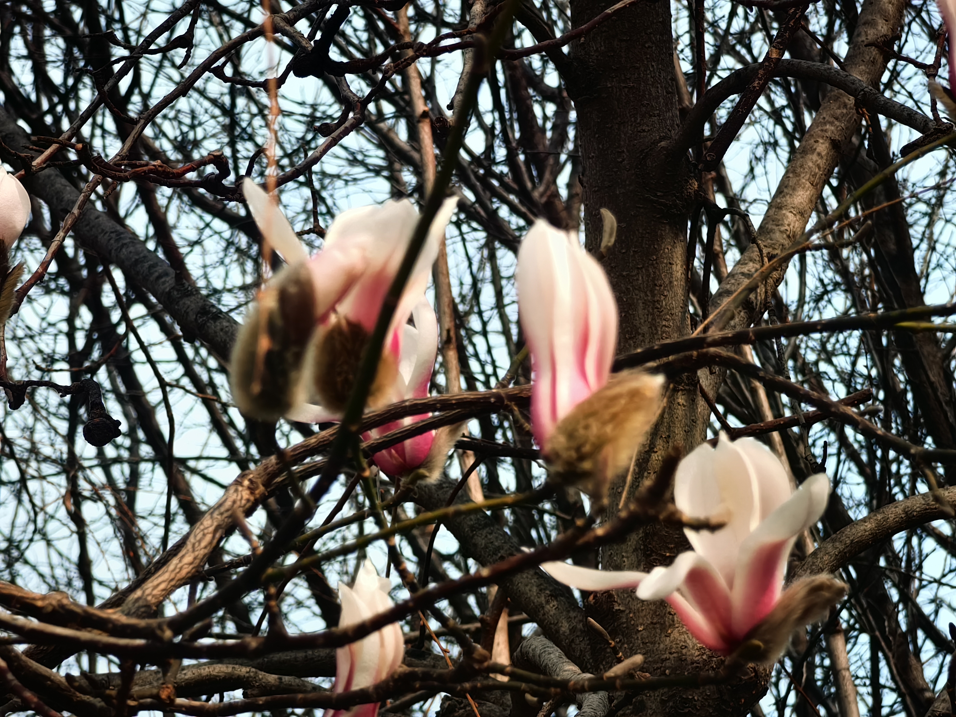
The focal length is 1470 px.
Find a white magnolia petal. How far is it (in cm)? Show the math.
Location: (559, 323)
Opposite edges: (546, 442), (553, 227)
Size in the image = sqrt((553 - 546)^2 + (442 - 227)^2) = 215 px
True size: about 6.4 cm
Distance = focal length * true size / size in the image = 1470 * 6.4 / 215 = 43.8 cm
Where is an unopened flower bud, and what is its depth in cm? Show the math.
Location: (273, 346)
Opposite edges: (254, 417), (296, 264)
Size in the image = sqrt((296 - 254)^2 + (417 - 264)^2) = 159 px
True size: about 4.4 cm
Distance = focal length * true size / size in the image = 1470 * 4.4 / 159 = 40.7 cm
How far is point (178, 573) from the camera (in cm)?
48.7
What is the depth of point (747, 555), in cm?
48.4
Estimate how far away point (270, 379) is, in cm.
40.9
